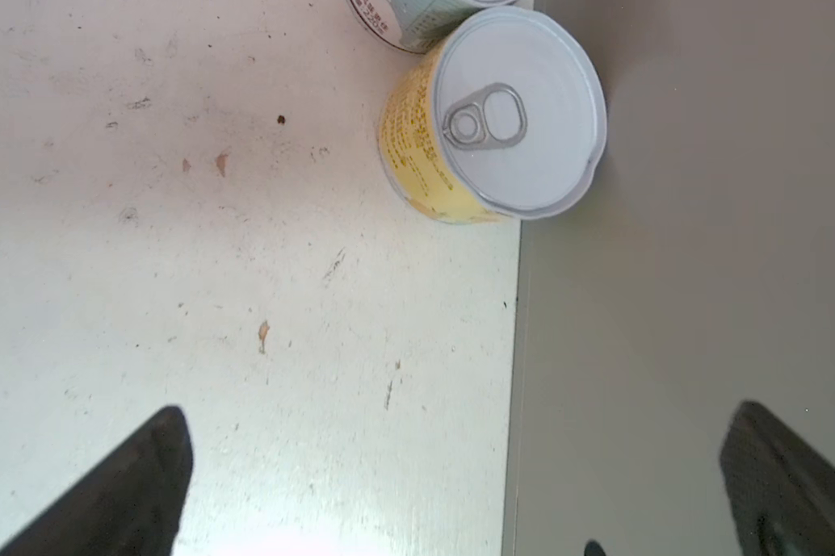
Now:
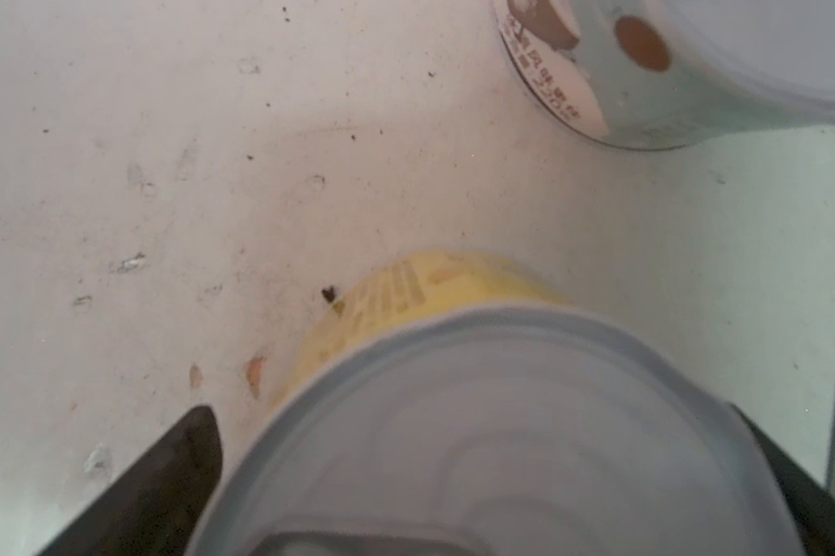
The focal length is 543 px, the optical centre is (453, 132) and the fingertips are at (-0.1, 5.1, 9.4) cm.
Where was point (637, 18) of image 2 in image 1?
out of view
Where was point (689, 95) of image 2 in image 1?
out of view
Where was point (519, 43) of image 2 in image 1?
out of view
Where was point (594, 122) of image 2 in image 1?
[394, 28]
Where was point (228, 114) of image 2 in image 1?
[194, 22]
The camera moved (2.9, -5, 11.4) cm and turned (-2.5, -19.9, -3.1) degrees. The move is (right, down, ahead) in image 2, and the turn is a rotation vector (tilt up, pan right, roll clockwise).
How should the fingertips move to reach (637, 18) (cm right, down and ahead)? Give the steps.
In image 1: out of view, so can't triangulate
Depth by eye ~ 7.5 cm
Right of the camera = (x - centre x) * depth / focal length = (637 - 453) * 7.5 / 543 = 2.5 cm
Down from the camera = (y - centre y) * depth / focal length = (18 - 132) * 7.5 / 543 = -1.6 cm
From the fingertips = (right, down, depth) - fingertips = (2.5, -1.6, 7.5) - (-0.1, 5.1, 9.4) = (2.6, -6.7, -1.9) cm
Between the fingers? no
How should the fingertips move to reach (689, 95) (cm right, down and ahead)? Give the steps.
In image 1: out of view, so can't triangulate
Depth by eye ~ 8.1 cm
Right of the camera = (x - centre x) * depth / focal length = (689 - 453) * 8.1 / 543 = 3.5 cm
Down from the camera = (y - centre y) * depth / focal length = (95 - 132) * 8.1 / 543 = -0.6 cm
From the fingertips = (right, down, depth) - fingertips = (3.5, -0.6, 8.1) - (-0.1, 5.1, 9.4) = (3.6, -5.7, -1.3) cm
Between the fingers? no
